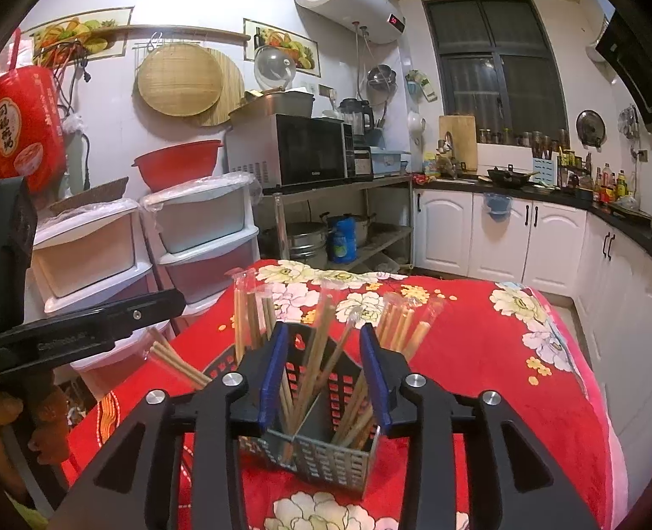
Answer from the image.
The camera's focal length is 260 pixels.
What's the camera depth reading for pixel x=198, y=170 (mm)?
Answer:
652
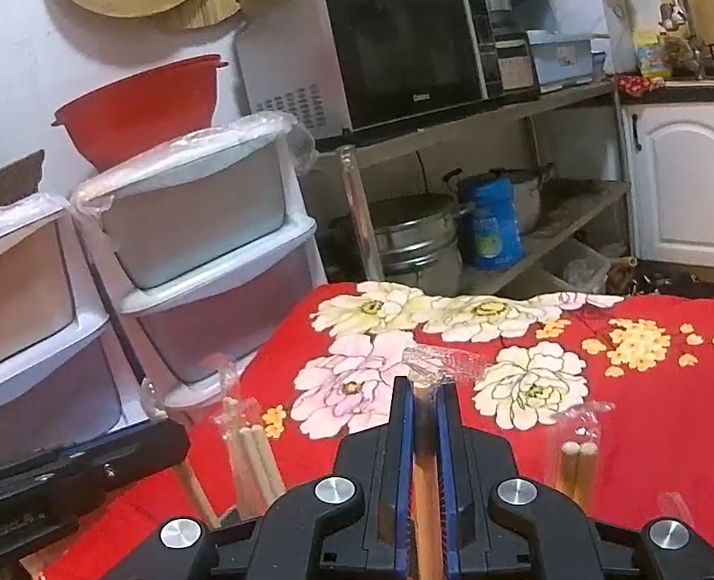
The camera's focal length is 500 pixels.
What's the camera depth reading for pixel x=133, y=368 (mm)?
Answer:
693
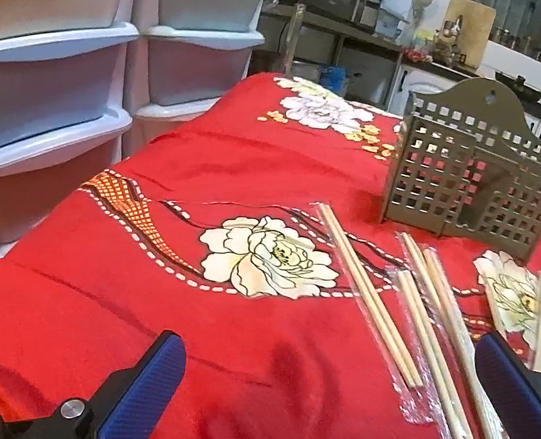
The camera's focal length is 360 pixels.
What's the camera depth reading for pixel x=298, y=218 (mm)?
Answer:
296
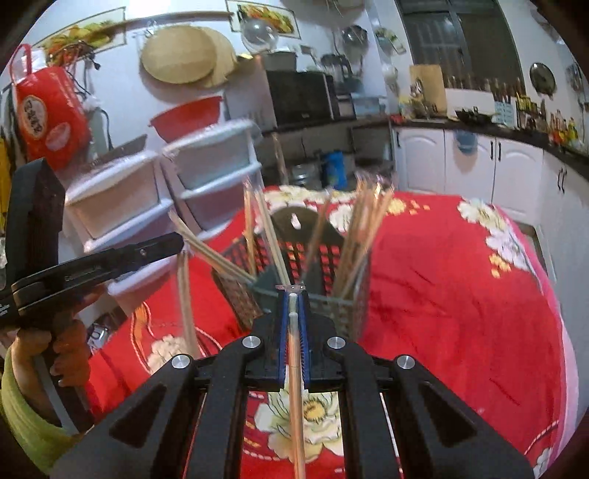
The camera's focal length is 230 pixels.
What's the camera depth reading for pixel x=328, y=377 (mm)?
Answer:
64
